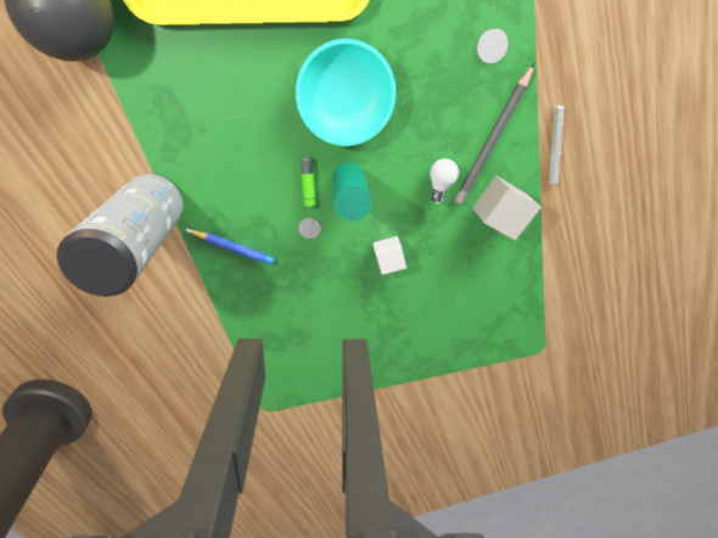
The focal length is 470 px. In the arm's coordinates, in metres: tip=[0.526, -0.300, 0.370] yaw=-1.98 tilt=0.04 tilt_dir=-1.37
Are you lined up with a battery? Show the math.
Battery: pixel (308, 180)
Going straight down, the gripper lands at: (315, 132)
Error right in the picture ≈ -0.007 m
Error up in the picture ≈ -0.045 m
Picture right, in the arm's axes = (cos(yaw), sin(yaw)) = (cos(-1.98), sin(-1.98)) = (-0.398, -0.917)
Picture up, in the arm's axes = (-sin(yaw), cos(yaw)) = (0.917, -0.398)
Move = error right × picture right + error up × picture up = -0.007 × (-0.398, -0.917) + (-0.045) × (0.917, -0.398) = (-0.038, 0.024) m
Target = tip + move = (0.526, -0.300) + (-0.038, 0.024) = (0.488, -0.276) m
Length of the move = √((-0.038)² + 0.024²) = 0.045 m
Lined up (within 0.02 m)? 0.045 ≥ 0.02, so no
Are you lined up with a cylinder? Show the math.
Cylinder: pixel (351, 191)
Going straight down, the gripper lands at: (315, 132)
Error right in the picture ≈ 0.029 m
Error up in the picture ≈ -0.036 m
Picture right, in the arm's axes = (cos(yaw), sin(yaw)) = (cos(-1.98), sin(-1.98)) = (-0.398, -0.917)
Picture up, in the arm's axes = (-sin(yaw), cos(yaw)) = (0.917, -0.398)
Move = error right × picture right + error up × picture up = 0.029 × (-0.398, -0.917) + (-0.036) × (0.917, -0.398) = (-0.045, -0.012) m
Target = tip + move = (0.526, -0.300) + (-0.045, -0.012) = (0.481, -0.312) m
Length of the move = √((-0.045)² + (-0.012)²) = 0.047 m
Lined up (within 0.02 m)? 0.047 ≥ 0.02, so no
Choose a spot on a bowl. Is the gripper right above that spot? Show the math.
Bowl: pixel (346, 91)
Going straight down, the gripper lands at: (315, 132)
Error right in the picture ≈ 0.026 m
Error up in the picture ≈ 0.030 m
Picture right, in the arm's axes = (cos(yaw), sin(yaw)) = (cos(-1.98), sin(-1.98)) = (-0.398, -0.917)
Picture up, in the arm's axes = (-sin(yaw), cos(yaw)) = (0.917, -0.398)
Move = error right × picture right + error up × picture up = 0.026 × (-0.398, -0.917) + 0.030 × (0.917, -0.398) = (0.017, -0.036) m
Target = tip + move = (0.526, -0.300) + (0.017, -0.036) = (0.543, -0.336) m
Length of the move = √(0.017² + (-0.036)²) = 0.040 m
Lined up (within 0.02 m)? 0.040 ≥ 0.02, so no
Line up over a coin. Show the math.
Coin: pixel (309, 228)
Going straight down, the gripper lands at: (315, 132)
Error right in the picture ≈ -0.007 m
Error up in the picture ≈ -0.095 m
Picture right, in the arm's axes = (cos(yaw), sin(yaw)) = (cos(-1.98), sin(-1.98)) = (-0.398, -0.917)
Picture up, in the arm's axes = (-sin(yaw), cos(yaw)) = (0.917, -0.398)
Move = error right × picture right + error up × picture up = -0.007 × (-0.398, -0.917) + (-0.095) × (0.917, -0.398) = (-0.084, 0.044) m
Target = tip + move = (0.526, -0.300) + (-0.084, 0.044) = (0.442, -0.256) m
Length of the move = √((-0.084)² + 0.044²) = 0.095 m
Lined up before the move (within 0.02 m)? 0.095 ≥ 0.02, so no
